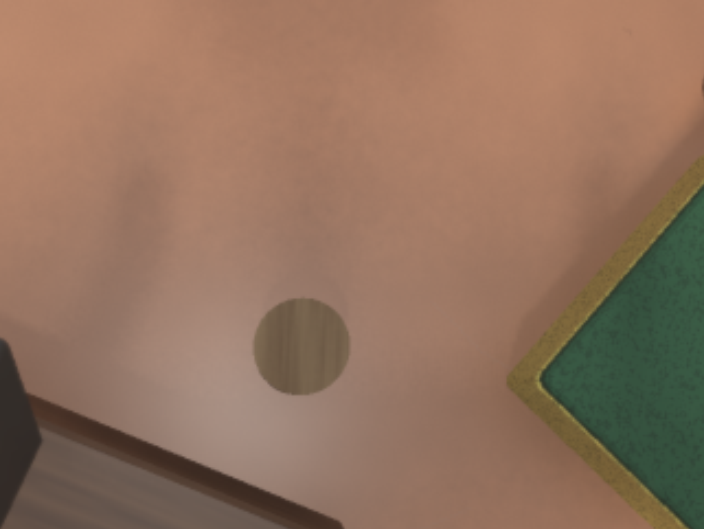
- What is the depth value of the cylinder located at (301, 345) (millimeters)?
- 194mm
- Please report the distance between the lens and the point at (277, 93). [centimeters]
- 22.7cm
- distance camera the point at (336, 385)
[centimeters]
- 21.7cm
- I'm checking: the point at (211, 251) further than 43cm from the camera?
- no
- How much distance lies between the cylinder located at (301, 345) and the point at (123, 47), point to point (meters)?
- 0.094m
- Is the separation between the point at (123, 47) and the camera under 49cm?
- yes
